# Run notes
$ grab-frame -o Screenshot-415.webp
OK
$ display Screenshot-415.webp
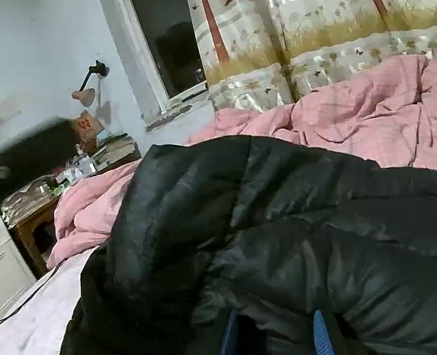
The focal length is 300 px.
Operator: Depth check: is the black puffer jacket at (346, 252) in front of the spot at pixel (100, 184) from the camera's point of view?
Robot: yes
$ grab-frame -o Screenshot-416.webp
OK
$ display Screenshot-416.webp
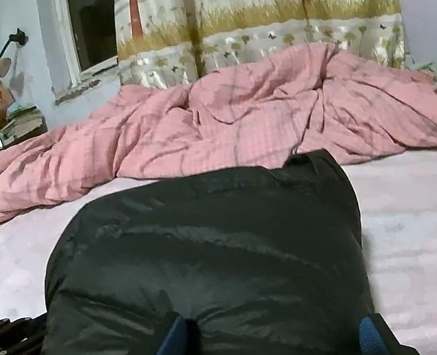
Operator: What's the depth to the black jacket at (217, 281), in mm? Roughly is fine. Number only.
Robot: 118
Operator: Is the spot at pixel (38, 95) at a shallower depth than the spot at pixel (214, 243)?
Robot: no
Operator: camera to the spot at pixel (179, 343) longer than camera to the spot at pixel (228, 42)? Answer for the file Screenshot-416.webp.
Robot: no
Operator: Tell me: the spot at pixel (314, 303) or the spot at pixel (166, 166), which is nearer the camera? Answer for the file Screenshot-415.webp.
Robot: spot at pixel (314, 303)
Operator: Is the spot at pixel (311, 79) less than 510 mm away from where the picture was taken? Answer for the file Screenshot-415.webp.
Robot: no
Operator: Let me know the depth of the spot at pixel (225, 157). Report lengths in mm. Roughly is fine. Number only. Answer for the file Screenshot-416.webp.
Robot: 531
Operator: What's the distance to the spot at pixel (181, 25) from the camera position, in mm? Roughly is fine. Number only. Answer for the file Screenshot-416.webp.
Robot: 1099
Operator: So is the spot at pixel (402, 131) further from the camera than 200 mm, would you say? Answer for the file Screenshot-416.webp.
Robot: yes
